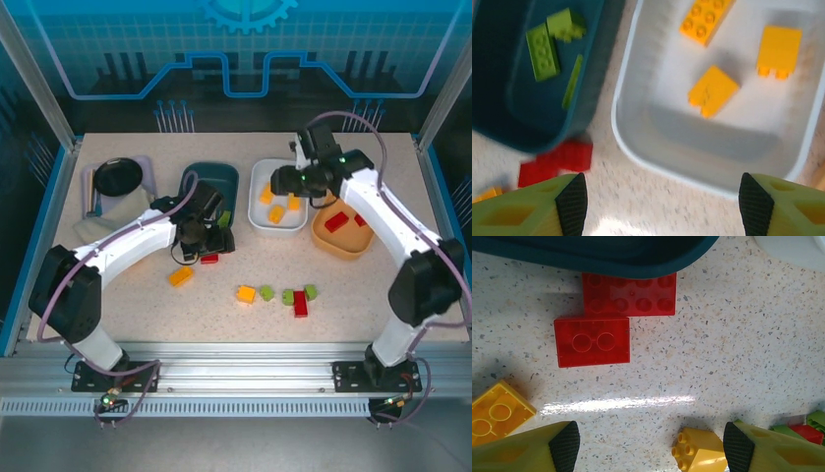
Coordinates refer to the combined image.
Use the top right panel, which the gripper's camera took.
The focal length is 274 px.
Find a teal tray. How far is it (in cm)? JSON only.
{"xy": [497, 96], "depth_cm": 35.3}
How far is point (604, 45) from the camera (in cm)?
30.3
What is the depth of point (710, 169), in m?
0.27
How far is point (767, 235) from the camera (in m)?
0.07
